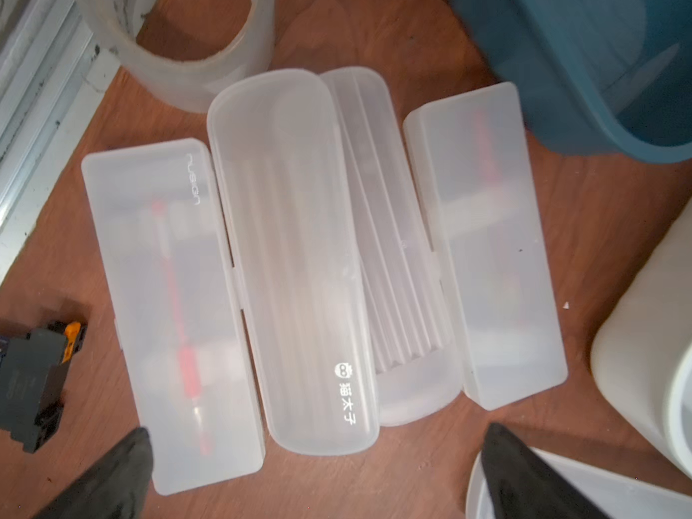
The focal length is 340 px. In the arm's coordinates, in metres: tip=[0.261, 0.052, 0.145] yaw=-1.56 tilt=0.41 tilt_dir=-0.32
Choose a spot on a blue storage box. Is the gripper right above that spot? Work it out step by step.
Blue storage box: pixel (644, 37)
Going straight down, the gripper lands at: (294, 316)
Offset right in the image ≈ 0.256 m
Offset up in the image ≈ 0.178 m
Image right, in the arm's axes = (cos(yaw), sin(yaw)) = (cos(-1.56), sin(-1.56)) = (0.011, -1.000)
Image up, in the arm's axes = (-sin(yaw), cos(yaw)) = (1.000, 0.011)
Move = offset right × image right + offset up × image up = 0.256 × (0.011, -1.000) + 0.178 × (1.000, 0.011) = (0.181, -0.254) m
Goal = tip + move = (0.261, 0.052) + (0.181, -0.254) = (0.442, -0.202) m
Length of the move = √(0.181² + (-0.254)²) = 0.312 m
Lined up (within 0.02 m)? 0.312 ≥ 0.02, so no
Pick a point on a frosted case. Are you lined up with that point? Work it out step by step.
Frosted case: pixel (153, 195)
Going straight down, the gripper lands at: (294, 316)
Offset right in the image ≈ -0.083 m
Offset up in the image ≈ 0.070 m
Image right, in the arm's axes = (cos(yaw), sin(yaw)) = (cos(-1.56), sin(-1.56)) = (0.011, -1.000)
Image up, in the arm's axes = (-sin(yaw), cos(yaw)) = (1.000, 0.011)
Move = offset right × image right + offset up × image up = -0.083 × (0.011, -1.000) + 0.070 × (1.000, 0.011) = (0.069, 0.084) m
Goal = tip + move = (0.261, 0.052) + (0.069, 0.084) = (0.330, 0.136) m
Length of the move = √(0.069² + 0.084²) = 0.109 m
Lined up (within 0.02 m)? 0.109 ≥ 0.02, so no
